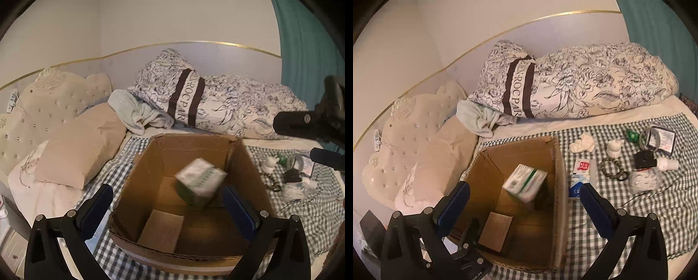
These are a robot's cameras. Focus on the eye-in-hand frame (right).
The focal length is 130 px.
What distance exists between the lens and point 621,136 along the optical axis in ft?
1.298

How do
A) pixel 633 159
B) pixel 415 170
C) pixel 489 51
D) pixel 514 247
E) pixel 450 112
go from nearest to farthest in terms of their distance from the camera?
pixel 514 247, pixel 633 159, pixel 415 170, pixel 489 51, pixel 450 112

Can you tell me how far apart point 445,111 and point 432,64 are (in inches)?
28.05

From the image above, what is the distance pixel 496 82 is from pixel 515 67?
143 millimetres

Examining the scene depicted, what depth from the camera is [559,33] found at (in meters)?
0.825

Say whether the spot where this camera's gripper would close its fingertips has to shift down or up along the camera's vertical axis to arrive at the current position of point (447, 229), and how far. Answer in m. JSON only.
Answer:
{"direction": "down", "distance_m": 0.018}

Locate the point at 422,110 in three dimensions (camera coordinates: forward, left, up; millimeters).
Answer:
(989, 1013, 334)

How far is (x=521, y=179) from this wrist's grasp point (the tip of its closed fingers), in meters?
0.194

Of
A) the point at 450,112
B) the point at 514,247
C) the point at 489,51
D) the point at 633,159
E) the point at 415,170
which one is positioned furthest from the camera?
the point at 450,112

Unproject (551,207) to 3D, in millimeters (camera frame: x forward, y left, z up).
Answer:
(318, -67, -166)

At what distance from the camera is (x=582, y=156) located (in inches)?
16.06

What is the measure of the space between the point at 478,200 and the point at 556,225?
0.237 metres

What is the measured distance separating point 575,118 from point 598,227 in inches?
21.97

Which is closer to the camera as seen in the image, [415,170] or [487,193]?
[487,193]

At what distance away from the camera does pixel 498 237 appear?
26.8cm

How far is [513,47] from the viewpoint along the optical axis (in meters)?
0.752

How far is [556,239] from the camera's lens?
146 mm

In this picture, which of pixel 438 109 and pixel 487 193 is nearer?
pixel 487 193

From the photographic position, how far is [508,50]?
0.731 m

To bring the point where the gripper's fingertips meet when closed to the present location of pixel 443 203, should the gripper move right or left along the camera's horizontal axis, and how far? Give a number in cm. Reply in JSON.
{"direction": "left", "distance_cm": 5.6}

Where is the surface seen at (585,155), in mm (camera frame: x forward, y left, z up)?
(408, -199, -34)

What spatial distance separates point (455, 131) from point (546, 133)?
0.484 meters

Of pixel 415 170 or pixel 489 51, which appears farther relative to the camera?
pixel 489 51

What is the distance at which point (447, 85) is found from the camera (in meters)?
1.302

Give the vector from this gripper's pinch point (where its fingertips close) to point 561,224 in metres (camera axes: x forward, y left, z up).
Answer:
(0.034, -0.050, -0.079)

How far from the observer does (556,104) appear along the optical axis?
51.1cm

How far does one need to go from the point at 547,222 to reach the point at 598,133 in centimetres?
35.5
